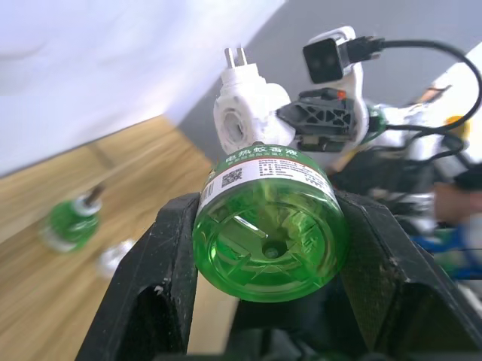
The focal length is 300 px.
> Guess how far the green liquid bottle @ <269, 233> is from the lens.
The picture puts the green liquid bottle @ <269, 233> at a depth of 8.1cm.
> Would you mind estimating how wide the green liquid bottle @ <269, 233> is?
To grasp the green liquid bottle @ <269, 233>, the gripper must open about 4.0cm.
